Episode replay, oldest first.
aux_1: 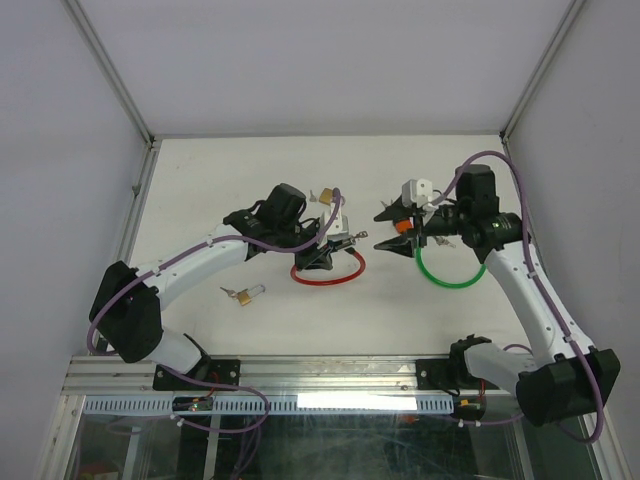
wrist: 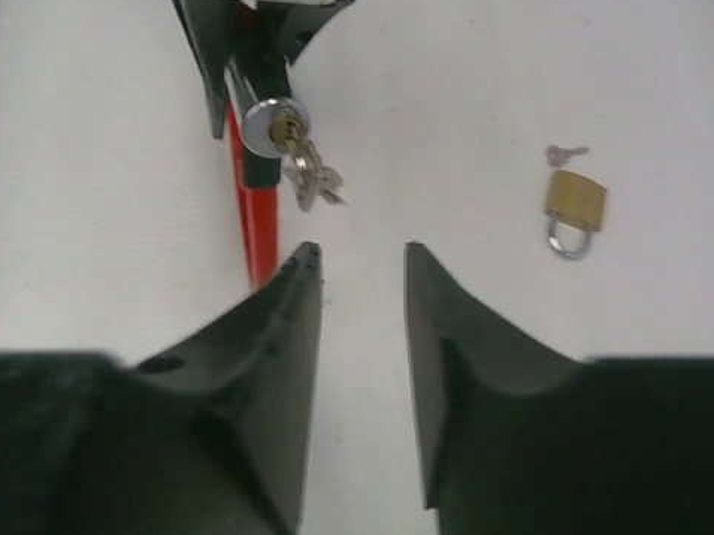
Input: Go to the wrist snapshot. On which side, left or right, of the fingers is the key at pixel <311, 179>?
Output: left
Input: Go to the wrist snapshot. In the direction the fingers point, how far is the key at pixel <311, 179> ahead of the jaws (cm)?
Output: 4.3 cm
